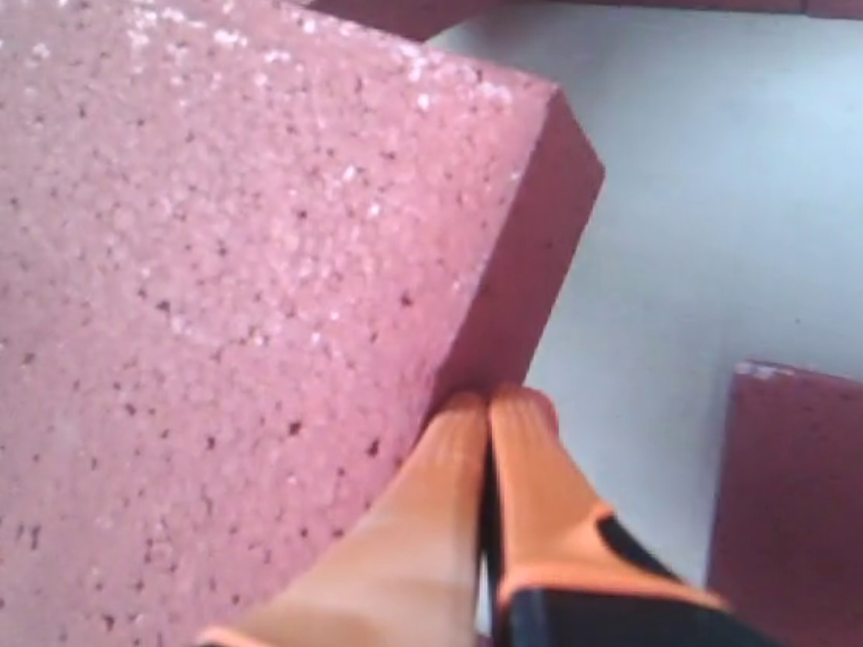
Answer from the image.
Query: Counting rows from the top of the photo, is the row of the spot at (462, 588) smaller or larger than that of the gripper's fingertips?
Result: larger
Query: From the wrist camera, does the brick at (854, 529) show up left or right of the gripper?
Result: right
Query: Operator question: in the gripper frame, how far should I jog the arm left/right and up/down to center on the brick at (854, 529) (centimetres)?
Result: right by 9.4 centimetres, down by 6.8 centimetres
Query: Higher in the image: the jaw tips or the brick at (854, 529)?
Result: the jaw tips
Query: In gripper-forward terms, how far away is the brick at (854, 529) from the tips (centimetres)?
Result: 5.9 centimetres
